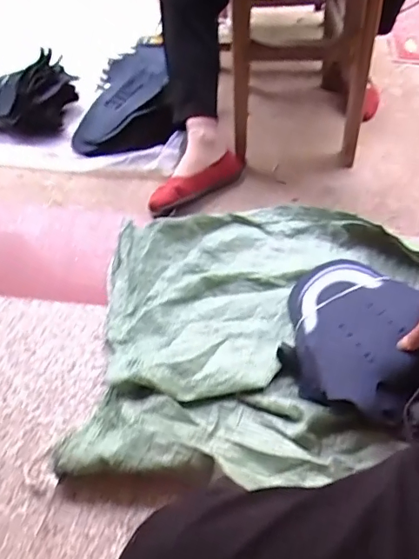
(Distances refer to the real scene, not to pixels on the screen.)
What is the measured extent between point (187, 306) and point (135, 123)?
52.3cm

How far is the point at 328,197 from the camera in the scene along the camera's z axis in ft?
3.376

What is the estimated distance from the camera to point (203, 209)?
1037 mm

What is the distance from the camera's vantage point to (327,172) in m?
1.080

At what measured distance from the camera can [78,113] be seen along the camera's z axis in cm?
130.0

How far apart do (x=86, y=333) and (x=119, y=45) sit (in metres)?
1.018

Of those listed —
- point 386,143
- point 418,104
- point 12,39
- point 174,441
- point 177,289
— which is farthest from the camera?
point 12,39

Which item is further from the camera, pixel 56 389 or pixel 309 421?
pixel 56 389

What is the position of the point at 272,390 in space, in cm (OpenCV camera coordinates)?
(9.8, 17.3, 74.9)

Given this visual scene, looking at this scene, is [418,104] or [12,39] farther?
[12,39]

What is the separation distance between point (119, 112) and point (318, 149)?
0.483 meters

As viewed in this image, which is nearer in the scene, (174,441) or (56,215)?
(174,441)

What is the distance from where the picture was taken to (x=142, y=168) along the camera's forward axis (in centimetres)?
110.4

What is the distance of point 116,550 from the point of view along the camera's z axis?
2.204 ft

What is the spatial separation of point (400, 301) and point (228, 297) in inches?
11.37

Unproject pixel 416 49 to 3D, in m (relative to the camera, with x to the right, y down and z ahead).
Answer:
(0.639, -0.706, 1.456)

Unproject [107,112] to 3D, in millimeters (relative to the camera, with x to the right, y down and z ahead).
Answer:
(-246, -405, 1189)

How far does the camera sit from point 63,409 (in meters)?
0.792

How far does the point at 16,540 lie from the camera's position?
27.45 inches

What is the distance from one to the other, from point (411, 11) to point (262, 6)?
1.544 feet

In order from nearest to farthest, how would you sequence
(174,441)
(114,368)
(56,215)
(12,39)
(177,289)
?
(174,441) < (114,368) < (177,289) < (56,215) < (12,39)

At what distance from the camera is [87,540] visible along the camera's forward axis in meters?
0.684

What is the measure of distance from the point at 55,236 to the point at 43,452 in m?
0.450
